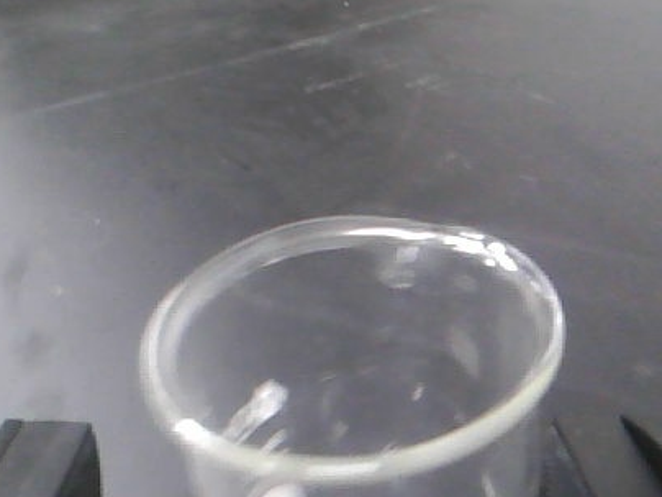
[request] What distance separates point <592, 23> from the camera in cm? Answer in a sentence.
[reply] The distance from the camera to point <592, 23> is 45.0 cm.
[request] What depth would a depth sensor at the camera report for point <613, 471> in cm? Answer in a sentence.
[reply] Measured from the camera, point <613, 471> is 9.6 cm away.
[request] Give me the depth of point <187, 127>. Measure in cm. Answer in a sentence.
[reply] From the lens, point <187, 127> is about 37.9 cm away.
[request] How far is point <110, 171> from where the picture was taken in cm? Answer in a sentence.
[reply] From the lens, point <110, 171> is about 34.3 cm away.
